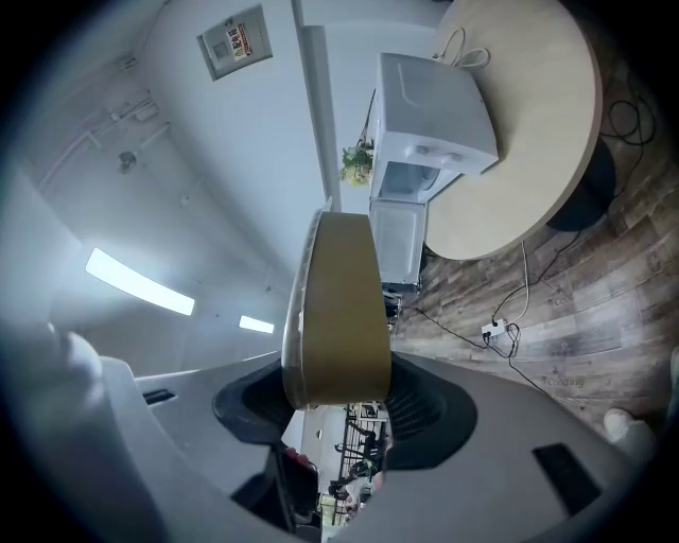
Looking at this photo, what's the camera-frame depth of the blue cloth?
no blue cloth visible
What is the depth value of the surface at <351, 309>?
0.09 m
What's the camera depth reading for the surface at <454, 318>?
1.37 m
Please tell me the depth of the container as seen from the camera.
0.09 m
